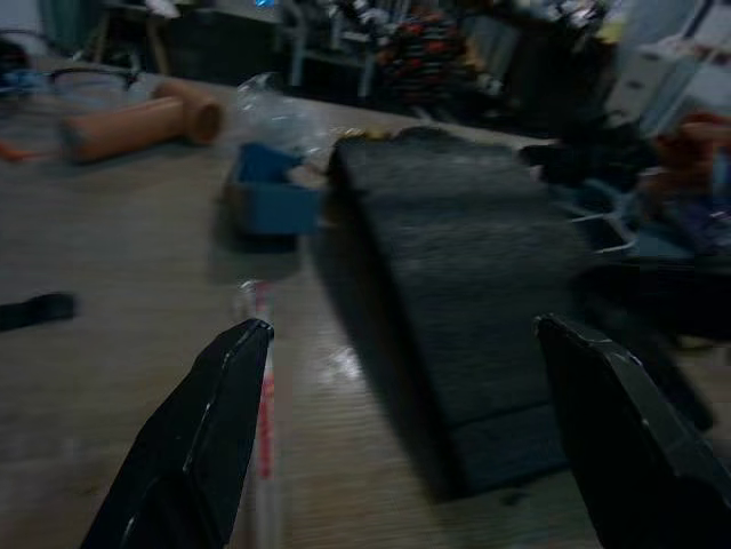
distance the red-and-white stick near (x=266, y=440) to the spot at (x=595, y=307): 19.1 centimeters
measured distance the spot at (x=372, y=174) to the spot at (x=294, y=348): 14.0 centimeters
the red-and-white stick near (x=266, y=440) range from camera: 19.1 centimeters
measured distance the spot at (x=283, y=494) to the spot at (x=375, y=195): 18.7 centimeters
